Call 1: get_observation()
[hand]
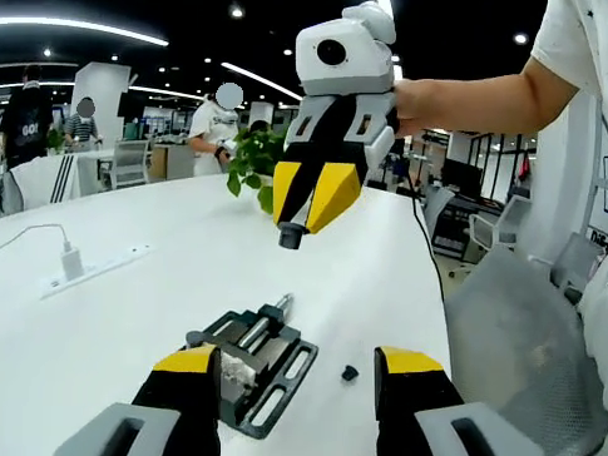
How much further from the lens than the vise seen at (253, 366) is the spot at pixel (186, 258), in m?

0.270 meters

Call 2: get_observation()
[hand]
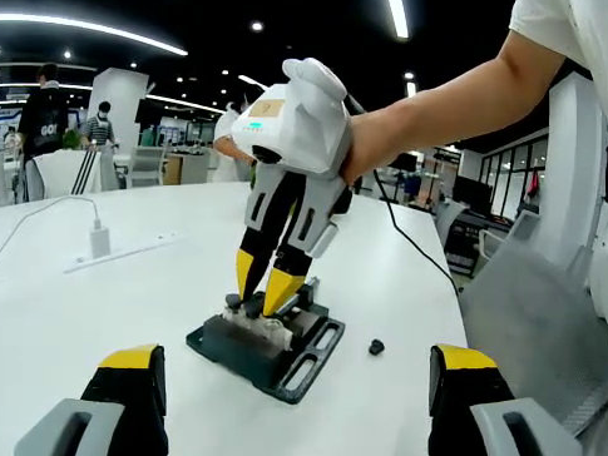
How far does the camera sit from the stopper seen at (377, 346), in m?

0.284 meters

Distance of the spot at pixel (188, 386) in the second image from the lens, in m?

0.190 meters

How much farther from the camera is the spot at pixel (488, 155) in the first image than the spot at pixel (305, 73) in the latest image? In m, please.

4.768 meters

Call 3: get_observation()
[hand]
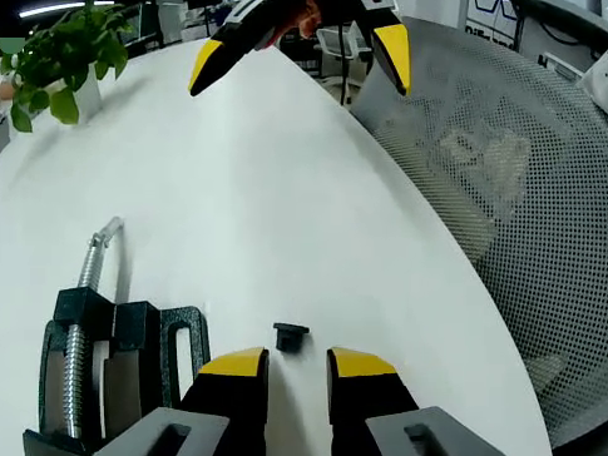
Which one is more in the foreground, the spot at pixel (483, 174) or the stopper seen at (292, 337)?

the stopper seen at (292, 337)

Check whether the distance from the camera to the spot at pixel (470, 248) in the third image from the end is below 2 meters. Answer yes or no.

no

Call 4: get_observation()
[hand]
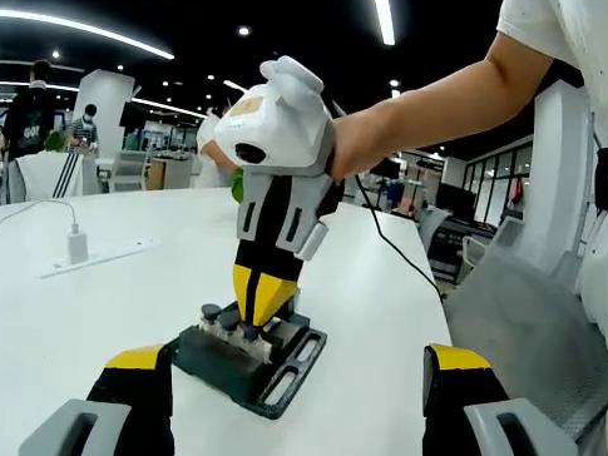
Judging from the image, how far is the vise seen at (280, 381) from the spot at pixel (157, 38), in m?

5.165 meters

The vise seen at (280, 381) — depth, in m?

0.228 meters

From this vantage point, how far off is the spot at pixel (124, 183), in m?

2.717 meters

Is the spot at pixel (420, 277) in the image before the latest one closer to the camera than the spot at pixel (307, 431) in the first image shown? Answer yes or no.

yes

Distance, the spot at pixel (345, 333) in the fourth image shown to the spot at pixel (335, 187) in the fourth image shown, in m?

0.221 meters

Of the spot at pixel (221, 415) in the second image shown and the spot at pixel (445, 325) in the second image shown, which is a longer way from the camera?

the spot at pixel (445, 325) in the second image shown

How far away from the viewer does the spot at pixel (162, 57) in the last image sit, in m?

3.941 meters

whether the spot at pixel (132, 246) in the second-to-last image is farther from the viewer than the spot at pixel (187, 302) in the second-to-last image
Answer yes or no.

yes

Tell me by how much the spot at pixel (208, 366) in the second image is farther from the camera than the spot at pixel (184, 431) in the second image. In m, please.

0.078 meters

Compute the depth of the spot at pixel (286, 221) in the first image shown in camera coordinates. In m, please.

0.169 meters

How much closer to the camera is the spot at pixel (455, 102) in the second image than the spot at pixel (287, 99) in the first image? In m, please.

5.798 meters

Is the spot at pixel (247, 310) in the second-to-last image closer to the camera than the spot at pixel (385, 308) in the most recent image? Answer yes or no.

yes

